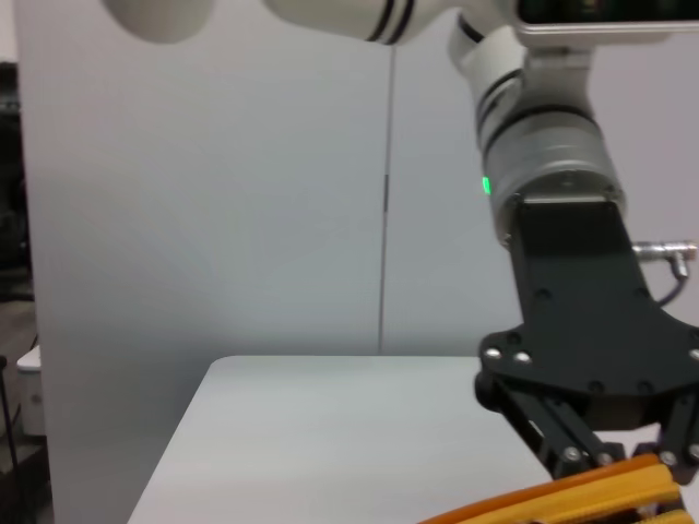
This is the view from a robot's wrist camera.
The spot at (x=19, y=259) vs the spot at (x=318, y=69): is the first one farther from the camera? yes
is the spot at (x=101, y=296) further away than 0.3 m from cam yes
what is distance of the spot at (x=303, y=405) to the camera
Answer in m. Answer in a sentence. That's 0.720 m.
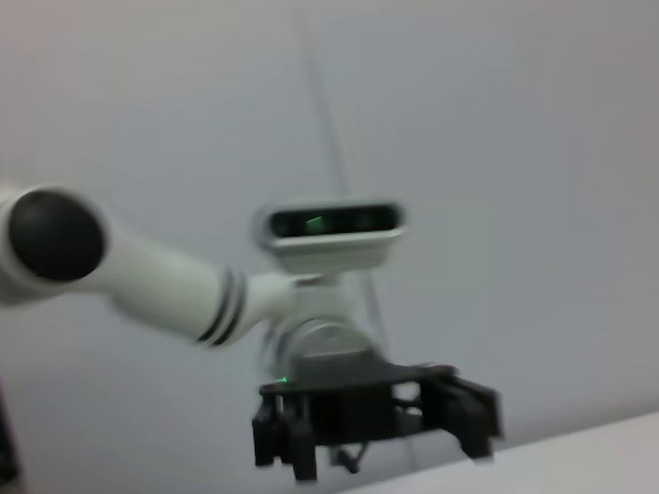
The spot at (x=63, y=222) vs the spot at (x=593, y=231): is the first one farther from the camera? no
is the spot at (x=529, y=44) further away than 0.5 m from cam yes
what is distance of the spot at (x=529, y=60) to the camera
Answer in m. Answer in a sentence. That's 0.875 m.
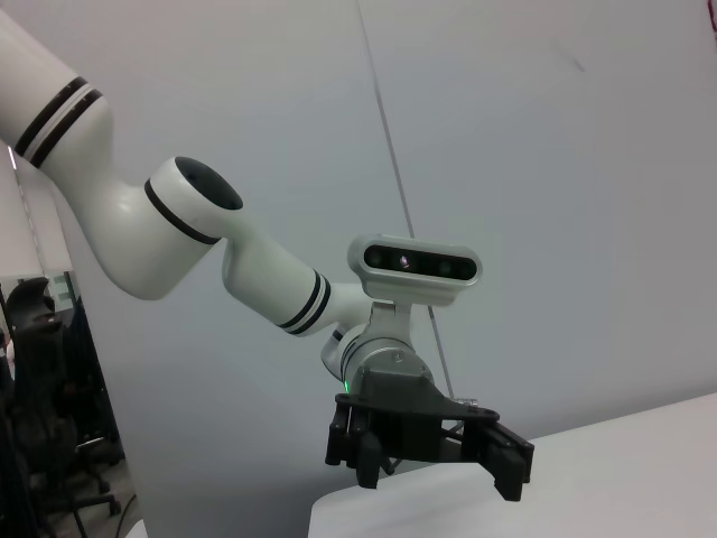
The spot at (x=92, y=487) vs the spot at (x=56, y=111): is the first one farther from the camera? yes
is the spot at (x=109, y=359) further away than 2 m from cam no
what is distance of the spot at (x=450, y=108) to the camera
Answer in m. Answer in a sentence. That's 0.859 m.
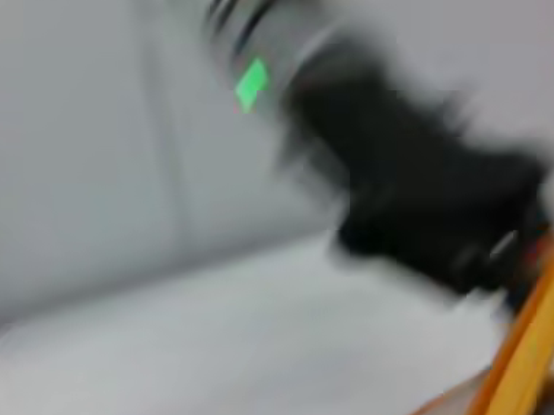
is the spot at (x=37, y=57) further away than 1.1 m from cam no
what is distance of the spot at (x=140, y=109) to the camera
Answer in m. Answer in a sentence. That's 0.859 m.
